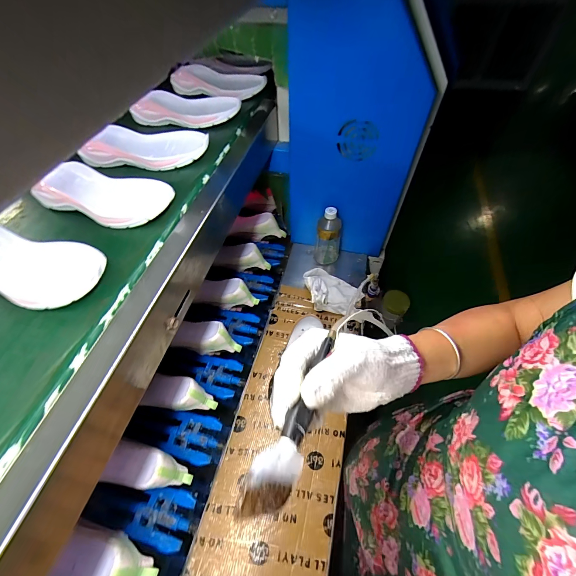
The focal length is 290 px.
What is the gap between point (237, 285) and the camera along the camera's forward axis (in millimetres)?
753

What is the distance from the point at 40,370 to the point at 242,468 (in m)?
0.414

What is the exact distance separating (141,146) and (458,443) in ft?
2.082

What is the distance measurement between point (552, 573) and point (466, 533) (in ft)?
0.310

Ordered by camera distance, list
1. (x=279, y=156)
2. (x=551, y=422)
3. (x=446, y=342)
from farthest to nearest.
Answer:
(x=279, y=156), (x=446, y=342), (x=551, y=422)

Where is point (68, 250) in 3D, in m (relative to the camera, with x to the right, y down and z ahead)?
(-0.275, -0.047, 0.359)

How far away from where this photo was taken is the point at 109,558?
1.463 ft

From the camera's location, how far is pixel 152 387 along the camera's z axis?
642 millimetres

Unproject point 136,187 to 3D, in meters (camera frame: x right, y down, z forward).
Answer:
(-0.234, -0.156, 0.444)

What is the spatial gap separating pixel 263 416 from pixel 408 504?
331 mm

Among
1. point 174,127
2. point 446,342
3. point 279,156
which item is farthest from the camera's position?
point 279,156

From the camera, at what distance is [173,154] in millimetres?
510

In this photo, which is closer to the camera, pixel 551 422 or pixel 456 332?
pixel 551 422

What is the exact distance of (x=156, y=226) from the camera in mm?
419

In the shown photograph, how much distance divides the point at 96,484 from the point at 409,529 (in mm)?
555

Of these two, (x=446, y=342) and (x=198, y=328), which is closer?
(x=446, y=342)

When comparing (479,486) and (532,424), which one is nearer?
(532,424)

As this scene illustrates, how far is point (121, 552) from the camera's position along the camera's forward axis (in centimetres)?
45.3

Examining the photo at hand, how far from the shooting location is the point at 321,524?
0.507 meters

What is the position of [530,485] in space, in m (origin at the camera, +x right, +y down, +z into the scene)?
(0.148, 0.121, 0.175)

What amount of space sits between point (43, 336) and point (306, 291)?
0.581 meters

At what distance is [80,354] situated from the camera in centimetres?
30.3

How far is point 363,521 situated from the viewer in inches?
18.01
